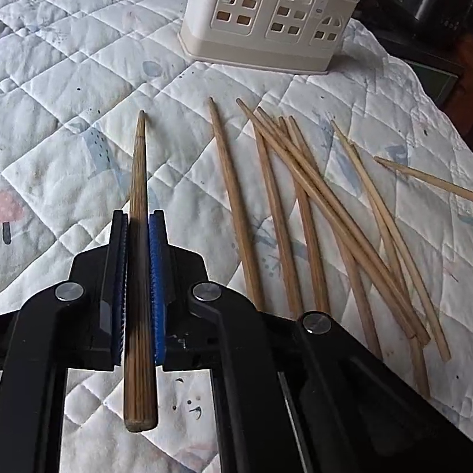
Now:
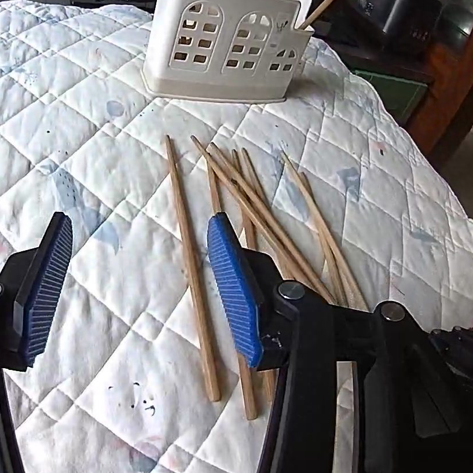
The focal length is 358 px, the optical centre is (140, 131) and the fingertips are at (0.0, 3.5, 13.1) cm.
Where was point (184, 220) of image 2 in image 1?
[233, 188]
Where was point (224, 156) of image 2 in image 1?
[272, 121]
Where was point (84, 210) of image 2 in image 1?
[119, 173]
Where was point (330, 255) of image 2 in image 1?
[386, 233]
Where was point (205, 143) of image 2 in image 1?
[251, 107]
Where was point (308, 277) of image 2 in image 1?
[368, 255]
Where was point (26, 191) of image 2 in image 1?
[52, 150]
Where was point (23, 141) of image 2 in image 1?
[50, 98]
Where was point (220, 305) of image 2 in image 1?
[277, 284]
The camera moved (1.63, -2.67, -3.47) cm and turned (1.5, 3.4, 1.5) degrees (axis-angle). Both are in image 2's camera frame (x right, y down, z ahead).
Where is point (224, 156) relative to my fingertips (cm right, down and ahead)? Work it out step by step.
Same point in image 1: (272, 121)
Lens distortion: small
Corrected for the turn = (272, 121) rotated by (-1.5, -3.4, -1.5) degrees = (248, 127)
Disparity in y = 127 - 156 = -29 px
Pixels from centre = 127 - 131 = -4 px
Depth = (focal length * move down - pixels from centre * move ahead) / disparity = (358 * (-2.67) - (-4) * (-3.47)) / (-29) = (-955.86 - 13.88) / (-29) = -969.74 / (-29) = 33.4 cm
Right of the camera: about 8.1 cm
Down from the camera: about 2.3 cm
Offset = (right, down, depth) - fingertips = (8.1, 2.3, 33.4) - (0.0, 3.5, 13.1) = (8.1, -1.2, 20.3) cm
Is that point where the fingertips would close? no
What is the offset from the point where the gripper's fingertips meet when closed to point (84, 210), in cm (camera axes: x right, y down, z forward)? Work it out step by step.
Same point in image 1: (119, 173)
Lens distortion: too large to triangulate
Estimated depth: about 27.2 cm
Right of the camera: about -4.4 cm
Down from the camera: about 6.2 cm
Offset = (right, down, depth) - fingertips = (-4.4, 6.2, 27.2) - (0.0, 3.5, 13.1) = (-4.4, 2.7, 14.1) cm
Is that point where the fingertips would close? no
